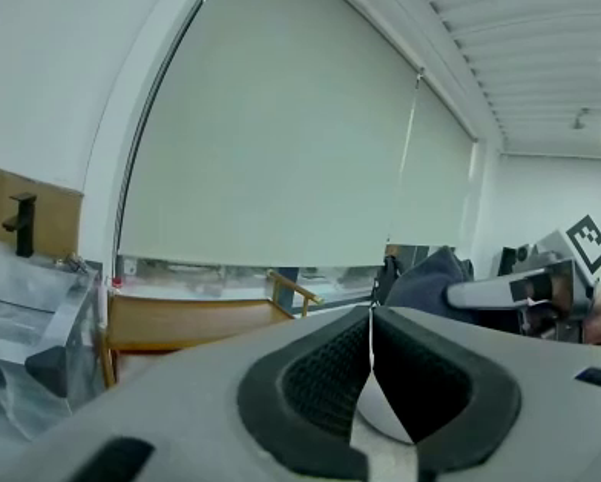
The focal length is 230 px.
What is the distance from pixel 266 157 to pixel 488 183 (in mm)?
3403

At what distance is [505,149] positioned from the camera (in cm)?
274.0

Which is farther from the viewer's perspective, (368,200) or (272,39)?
(368,200)

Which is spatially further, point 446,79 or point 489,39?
point 446,79

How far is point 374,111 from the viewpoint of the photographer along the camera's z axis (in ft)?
4.841

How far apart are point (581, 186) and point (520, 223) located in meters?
1.233

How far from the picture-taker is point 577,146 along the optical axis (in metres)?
1.708

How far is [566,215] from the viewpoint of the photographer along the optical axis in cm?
201.8

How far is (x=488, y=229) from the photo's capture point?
2901 millimetres

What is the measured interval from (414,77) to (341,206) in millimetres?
1521

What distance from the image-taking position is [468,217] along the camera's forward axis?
105.72 inches

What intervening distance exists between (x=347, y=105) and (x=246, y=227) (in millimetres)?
1015

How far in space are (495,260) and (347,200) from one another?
10.207 ft

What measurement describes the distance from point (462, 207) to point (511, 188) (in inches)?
50.95

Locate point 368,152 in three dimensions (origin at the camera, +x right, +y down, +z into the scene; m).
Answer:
(0.478, -0.638, 1.534)

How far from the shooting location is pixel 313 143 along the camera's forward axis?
4.257 feet

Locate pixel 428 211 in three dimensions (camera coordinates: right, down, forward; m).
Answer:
(1.310, -0.280, 2.120)

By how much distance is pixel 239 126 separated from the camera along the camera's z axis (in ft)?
3.533

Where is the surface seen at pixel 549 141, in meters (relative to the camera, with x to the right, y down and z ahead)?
(3.905, -1.443, 2.056)

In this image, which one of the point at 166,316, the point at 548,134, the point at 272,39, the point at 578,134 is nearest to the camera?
the point at 166,316

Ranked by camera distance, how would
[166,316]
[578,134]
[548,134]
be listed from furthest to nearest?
[548,134] → [578,134] → [166,316]

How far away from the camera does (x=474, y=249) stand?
2.705 meters

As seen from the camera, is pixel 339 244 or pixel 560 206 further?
pixel 560 206
